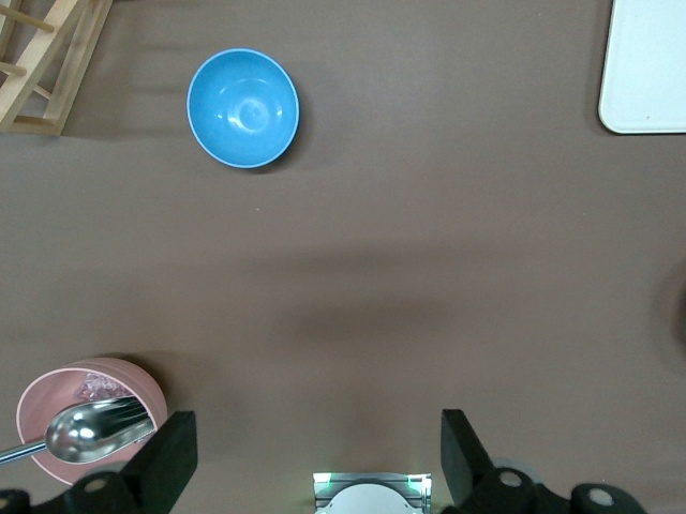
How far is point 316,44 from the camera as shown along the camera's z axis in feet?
1.678

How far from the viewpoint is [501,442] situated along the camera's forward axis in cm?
64.4

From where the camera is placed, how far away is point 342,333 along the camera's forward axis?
609mm

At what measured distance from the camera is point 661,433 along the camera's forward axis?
0.627 meters

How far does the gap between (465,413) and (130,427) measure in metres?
0.508

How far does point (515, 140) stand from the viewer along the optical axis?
0.530 m

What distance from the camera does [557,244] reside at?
0.562 m

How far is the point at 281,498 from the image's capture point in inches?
27.24

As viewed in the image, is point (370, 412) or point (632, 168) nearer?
point (632, 168)

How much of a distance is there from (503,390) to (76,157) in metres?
0.692

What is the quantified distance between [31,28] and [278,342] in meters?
0.518

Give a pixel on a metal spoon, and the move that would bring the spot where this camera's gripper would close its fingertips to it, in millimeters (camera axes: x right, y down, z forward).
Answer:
(91, 432), offset (-356, 183, 428)

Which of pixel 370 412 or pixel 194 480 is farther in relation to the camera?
pixel 194 480

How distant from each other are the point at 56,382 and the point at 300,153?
47.9cm

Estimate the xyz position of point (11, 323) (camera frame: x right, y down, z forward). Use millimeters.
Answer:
(-513, 95, 630)

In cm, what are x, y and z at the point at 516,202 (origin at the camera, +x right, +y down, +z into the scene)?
(22.5, -7.8, 55.0)

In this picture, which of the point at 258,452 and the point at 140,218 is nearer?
the point at 140,218

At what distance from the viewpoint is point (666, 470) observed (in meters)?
0.644
